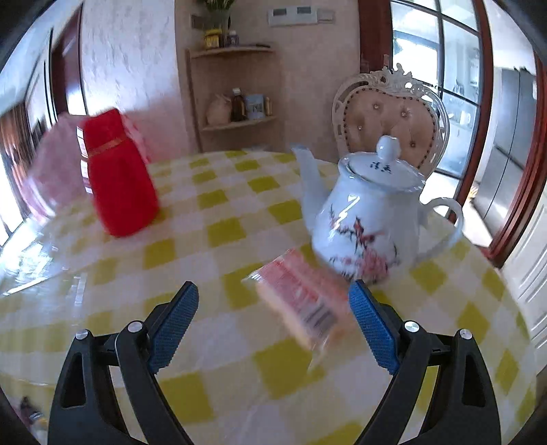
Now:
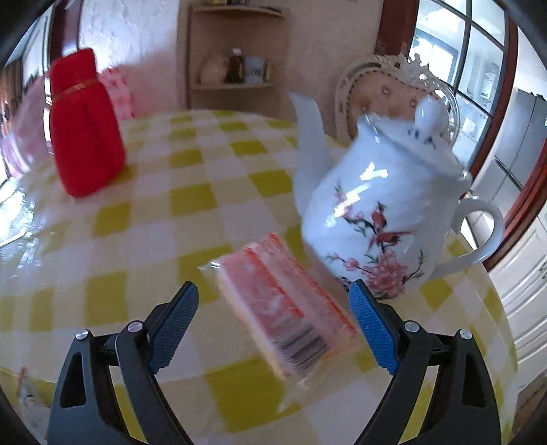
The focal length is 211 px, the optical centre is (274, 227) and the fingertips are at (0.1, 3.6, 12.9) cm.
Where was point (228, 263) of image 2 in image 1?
[264, 271]
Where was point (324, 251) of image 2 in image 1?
[328, 256]
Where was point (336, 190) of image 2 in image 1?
[330, 213]
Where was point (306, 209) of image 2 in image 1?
[313, 229]
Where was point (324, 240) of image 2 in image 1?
[327, 248]
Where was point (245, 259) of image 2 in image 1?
[275, 268]
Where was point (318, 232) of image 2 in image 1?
[323, 244]
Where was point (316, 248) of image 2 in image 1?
[323, 255]
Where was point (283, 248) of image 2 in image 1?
[301, 257]
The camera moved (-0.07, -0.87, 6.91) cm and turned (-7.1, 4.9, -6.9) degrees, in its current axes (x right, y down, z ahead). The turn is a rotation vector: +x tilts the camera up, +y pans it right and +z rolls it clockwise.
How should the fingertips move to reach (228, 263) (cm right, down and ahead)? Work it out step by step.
In image 1: (264, 271)
Lens distortion: small
Without the rotation = (264, 271) rotated by (7.1, -4.9, 6.9) degrees = (243, 242)
Shift in y = 242 − 263 = -21 px
Pixels from centre = 242 − 227 = 15 px
Depth = (focal length × move down − pixels from centre × move ahead) ÷ shift = (211 × (-0.87) − 15 × 6.91) ÷ (-21) = (-183.57 − 103.65) ÷ (-21) = -287.22 ÷ (-21) = 13.7 cm
Right of the camera = (x − centre x) × depth ÷ focal length = (228 − 274) × 13.7 ÷ 211 = -3.0 cm
Down from the camera = (y − centre y) × depth ÷ focal length = (263 − 227) × 13.7 ÷ 211 = 2.3 cm
From the fingertips = (right, down, depth) − fingertips = (-3.0, 2.3, 13.7) − (0.1, 3.6, 12.9) = (-3.1, -1.3, 0.8) cm
Would closing now pinch that exact spot? maybe
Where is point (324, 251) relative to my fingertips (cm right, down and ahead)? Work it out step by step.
In image 1: (328, 256)
Lens distortion: too large to triangulate
Estimated depth ≈ 14.5 cm
Right of the camera = (x − centre x) × depth ÷ focal length = (324 − 274) × 14.5 ÷ 211 = 3.4 cm
Down from the camera = (y − centre y) × depth ÷ focal length = (251 − 227) × 14.5 ÷ 211 = 1.6 cm
From the fingertips = (right, down, depth) − fingertips = (3.4, 1.6, 14.5) − (0.1, 3.6, 12.9) = (3.3, -2.0, 1.6) cm
Would closing now pinch that exact spot? no
